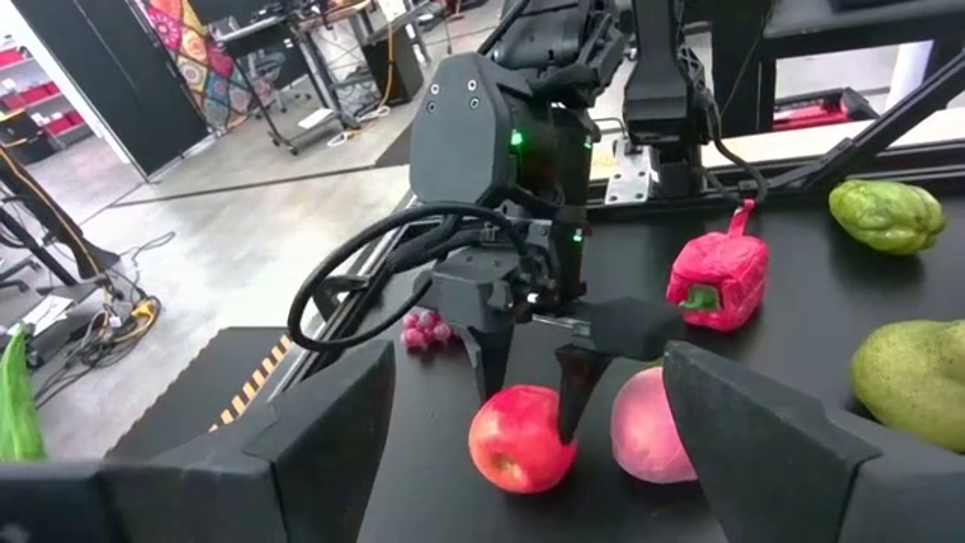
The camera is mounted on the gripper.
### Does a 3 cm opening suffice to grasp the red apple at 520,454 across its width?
no

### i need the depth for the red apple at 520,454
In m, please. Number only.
0.332

